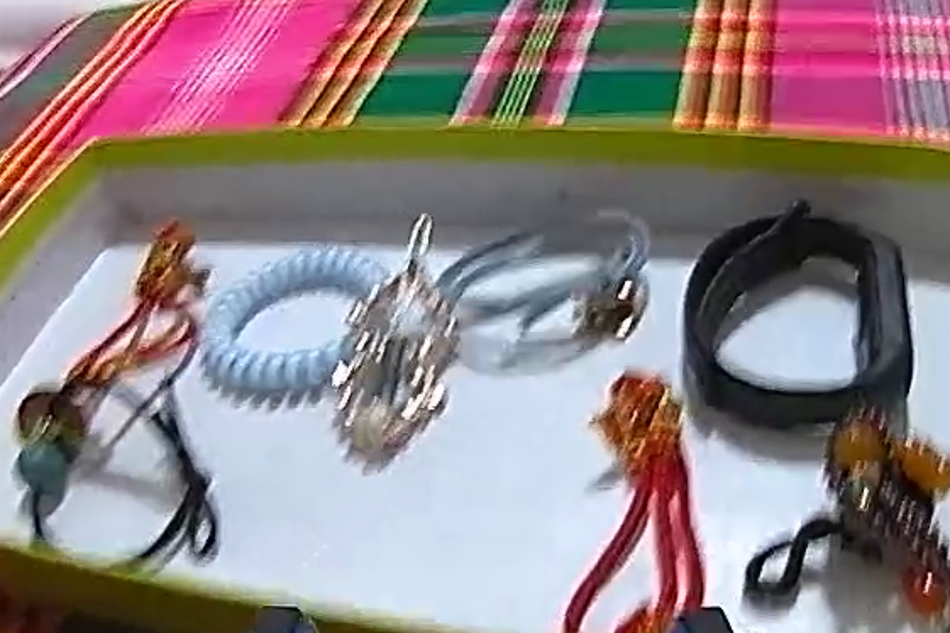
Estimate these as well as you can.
Q: After a quarter turn to the right, which edge would the black wristband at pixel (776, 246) be closer to, the top or bottom?
Options: bottom | top
A: bottom
Q: With the gripper at the image centre, which of its sides is more likely to bump the black wristband, right or left?
Options: left | right
A: right
